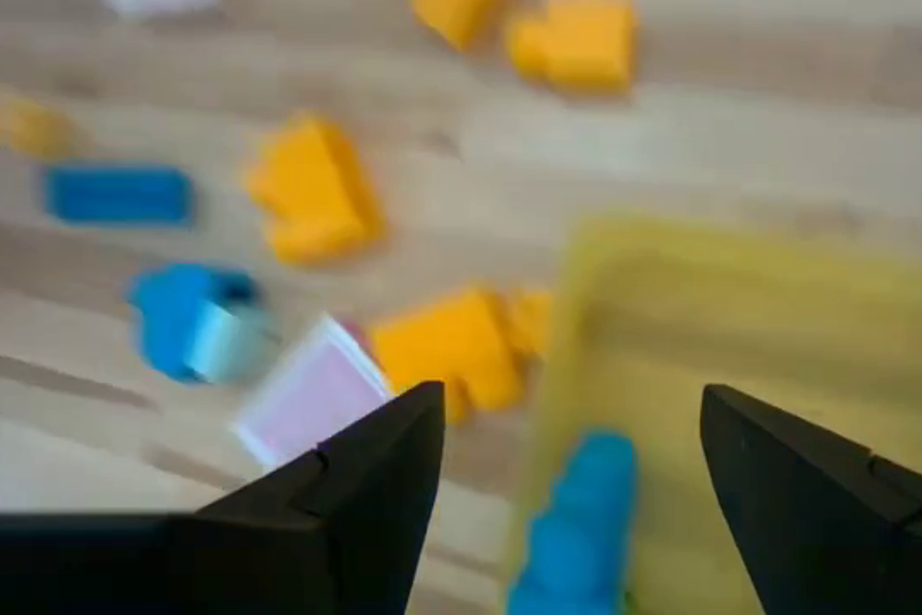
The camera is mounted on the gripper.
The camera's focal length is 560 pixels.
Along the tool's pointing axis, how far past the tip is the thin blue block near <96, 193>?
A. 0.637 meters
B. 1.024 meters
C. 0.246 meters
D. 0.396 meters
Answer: C.
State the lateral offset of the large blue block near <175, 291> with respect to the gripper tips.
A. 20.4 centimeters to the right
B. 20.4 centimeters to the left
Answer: B.
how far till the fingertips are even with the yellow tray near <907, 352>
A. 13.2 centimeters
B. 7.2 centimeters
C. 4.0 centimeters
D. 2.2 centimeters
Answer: A.
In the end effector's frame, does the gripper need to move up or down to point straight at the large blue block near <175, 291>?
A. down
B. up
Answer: A.
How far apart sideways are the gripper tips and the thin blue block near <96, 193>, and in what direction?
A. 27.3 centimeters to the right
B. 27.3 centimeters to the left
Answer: B.
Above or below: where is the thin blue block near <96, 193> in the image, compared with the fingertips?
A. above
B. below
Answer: A.
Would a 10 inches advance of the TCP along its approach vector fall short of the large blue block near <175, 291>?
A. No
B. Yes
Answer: A.
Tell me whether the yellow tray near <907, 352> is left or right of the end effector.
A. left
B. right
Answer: B.
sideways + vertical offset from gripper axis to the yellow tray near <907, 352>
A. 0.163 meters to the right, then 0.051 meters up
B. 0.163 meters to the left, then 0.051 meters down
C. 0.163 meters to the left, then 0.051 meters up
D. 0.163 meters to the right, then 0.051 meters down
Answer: D.
